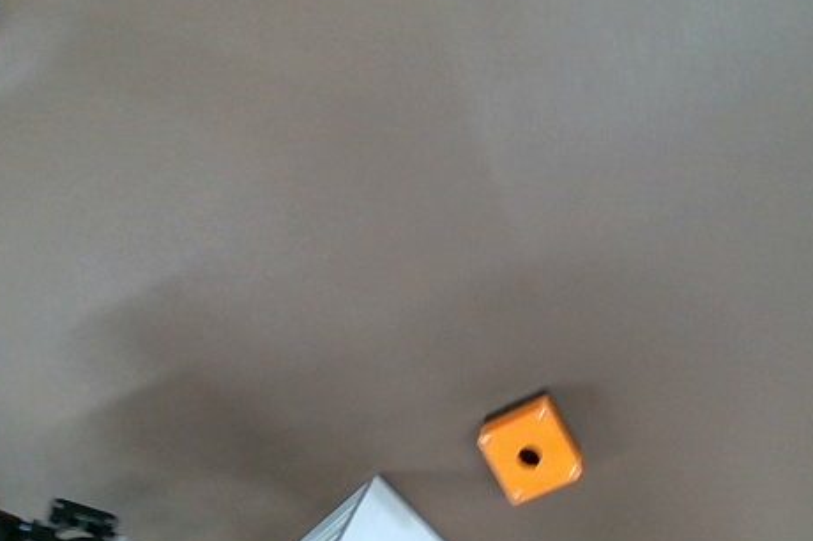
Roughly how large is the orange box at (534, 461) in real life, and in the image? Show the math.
Physical size ≈ 8.6 cm
Edge pixels: (509, 409), (549, 490)
Size in pixels = √((549 − 509)² + (490 − 409)²) = 90 px
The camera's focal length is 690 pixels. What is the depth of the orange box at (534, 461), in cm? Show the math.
Depth = focal length × physical size ÷ size in pixels = 690 × 8.6 ÷ 90 = 65.9 cm
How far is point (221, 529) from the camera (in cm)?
81.9
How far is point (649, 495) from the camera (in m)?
0.704
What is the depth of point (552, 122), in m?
0.619
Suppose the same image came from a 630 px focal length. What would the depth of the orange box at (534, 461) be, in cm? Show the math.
Depth = focal length × physical size ÷ size in pixels = 630 × 8.6 ÷ 90 = 60.2 cm
